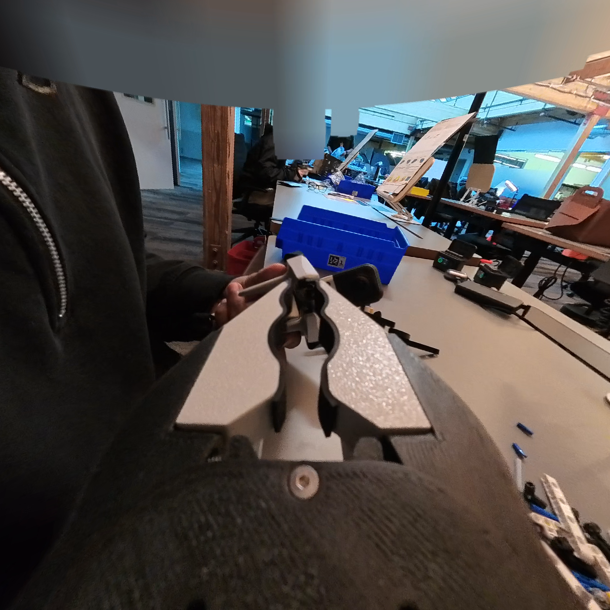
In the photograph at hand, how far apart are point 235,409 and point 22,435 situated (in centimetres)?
16.2

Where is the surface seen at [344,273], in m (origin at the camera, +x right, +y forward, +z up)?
(0.046, 0.294, 0.037)

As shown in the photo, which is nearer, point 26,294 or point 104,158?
point 26,294

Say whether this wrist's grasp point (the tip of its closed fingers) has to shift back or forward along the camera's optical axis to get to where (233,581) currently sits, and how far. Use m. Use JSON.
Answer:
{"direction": "back", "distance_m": 0.114}

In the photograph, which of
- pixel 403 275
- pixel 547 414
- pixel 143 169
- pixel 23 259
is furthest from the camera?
pixel 143 169

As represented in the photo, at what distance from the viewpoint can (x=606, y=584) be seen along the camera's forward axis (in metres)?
0.185

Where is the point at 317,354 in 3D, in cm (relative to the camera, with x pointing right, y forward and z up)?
(1.7, 34.9, -6.7)

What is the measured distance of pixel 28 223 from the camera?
137 millimetres

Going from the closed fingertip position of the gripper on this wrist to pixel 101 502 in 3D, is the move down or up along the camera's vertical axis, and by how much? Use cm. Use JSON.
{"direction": "down", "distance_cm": 5.3}

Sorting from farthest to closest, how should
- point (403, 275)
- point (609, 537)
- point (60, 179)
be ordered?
point (403, 275) → point (609, 537) → point (60, 179)

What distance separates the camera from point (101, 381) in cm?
19.6

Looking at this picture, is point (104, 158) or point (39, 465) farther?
point (104, 158)

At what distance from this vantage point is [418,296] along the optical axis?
22.87 inches

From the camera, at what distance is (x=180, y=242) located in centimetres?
246.7

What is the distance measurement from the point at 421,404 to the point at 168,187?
5.387 metres

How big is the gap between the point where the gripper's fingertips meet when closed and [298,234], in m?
0.452

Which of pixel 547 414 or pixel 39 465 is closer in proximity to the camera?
pixel 39 465

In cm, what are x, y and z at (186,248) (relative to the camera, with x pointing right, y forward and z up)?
(-110.5, 238.2, 52.8)

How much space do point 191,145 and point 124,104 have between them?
1.540 meters

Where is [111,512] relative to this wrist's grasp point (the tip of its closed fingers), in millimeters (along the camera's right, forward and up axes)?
(-37, -104, -54)

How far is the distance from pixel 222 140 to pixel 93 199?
1.780 metres

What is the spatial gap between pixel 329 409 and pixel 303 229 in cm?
53.6

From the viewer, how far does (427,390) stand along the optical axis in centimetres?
7.3

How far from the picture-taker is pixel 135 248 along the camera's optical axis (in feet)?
0.862

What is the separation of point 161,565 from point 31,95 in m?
0.246

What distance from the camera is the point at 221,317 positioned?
27.6 cm

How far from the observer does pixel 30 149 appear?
143 millimetres
